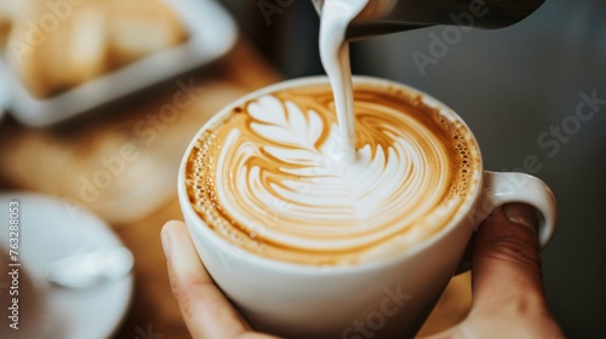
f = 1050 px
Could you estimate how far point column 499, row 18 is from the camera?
337 millimeters
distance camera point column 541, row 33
466 millimeters
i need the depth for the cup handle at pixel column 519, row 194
331 millimeters
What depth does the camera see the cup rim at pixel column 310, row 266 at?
301 millimeters
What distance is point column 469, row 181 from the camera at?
329 millimeters
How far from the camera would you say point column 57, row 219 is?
412 millimeters
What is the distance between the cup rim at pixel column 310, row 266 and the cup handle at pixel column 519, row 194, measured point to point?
75 millimeters
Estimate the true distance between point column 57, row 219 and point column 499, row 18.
189 millimeters
